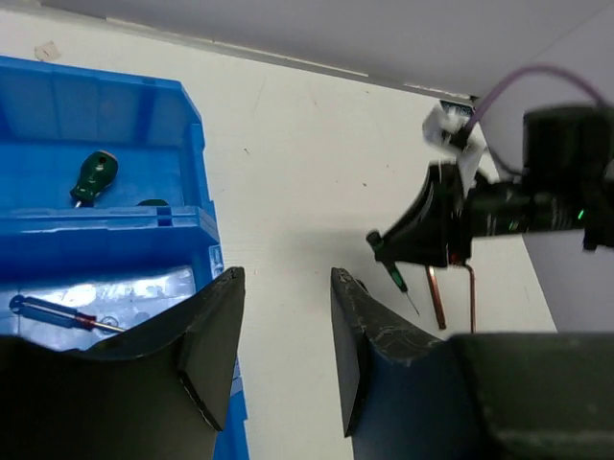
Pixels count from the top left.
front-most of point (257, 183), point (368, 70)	point (257, 183)
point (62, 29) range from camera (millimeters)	474
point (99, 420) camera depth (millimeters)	50
